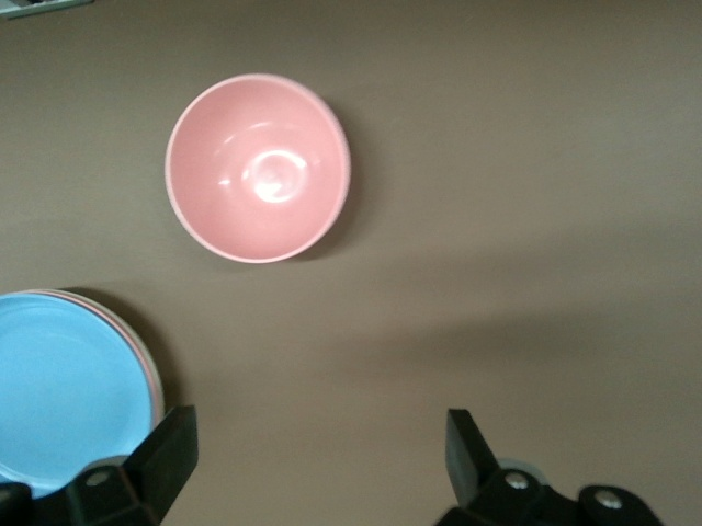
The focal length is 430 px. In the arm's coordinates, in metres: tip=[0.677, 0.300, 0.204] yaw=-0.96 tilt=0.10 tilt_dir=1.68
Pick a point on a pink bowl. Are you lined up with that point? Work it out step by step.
Pink bowl: pixel (259, 167)
Going straight down, the gripper lands at: (359, 316)
Error right in the picture ≈ -0.081 m
Error up in the picture ≈ 0.128 m
Picture right, in the arm's axes = (cos(yaw), sin(yaw)) = (cos(-0.96), sin(-0.96)) = (0.574, -0.819)
Picture up, in the arm's axes = (-sin(yaw), cos(yaw)) = (0.819, 0.574)
Move = error right * picture right + error up * picture up = -0.081 * (0.574, -0.819) + 0.128 * (0.819, 0.574) = (0.058, 0.140) m
New position = tip + move = (0.677, 0.300) + (0.058, 0.140) = (0.735, 0.440) m
Length of the move = sqrt(0.058^2 + 0.140^2) = 0.152 m
Lined up (within 0.02 m)? 0.152 >= 0.02, so no
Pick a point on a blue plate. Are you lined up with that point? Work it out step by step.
Blue plate: pixel (74, 384)
Going straight down, the gripper lands at: (359, 316)
Error right in the picture ≈ -0.263 m
Error up in the picture ≈ -0.062 m
Picture right, in the arm's axes = (cos(yaw), sin(yaw)) = (cos(-0.96), sin(-0.96)) = (0.574, -0.819)
Picture up, in the arm's axes = (-sin(yaw), cos(yaw)) = (0.819, 0.574)
Move = error right * picture right + error up * picture up = -0.263 * (0.574, -0.819) + (-0.062) * (0.819, 0.574) = (-0.202, 0.180) m
New position = tip + move = (0.677, 0.300) + (-0.202, 0.180) = (0.475, 0.480) m
Length of the move = sqrt((-0.202)^2 + 0.180^2) = 0.271 m
Lined up (within 0.02 m)? 0.271 >= 0.02, so no
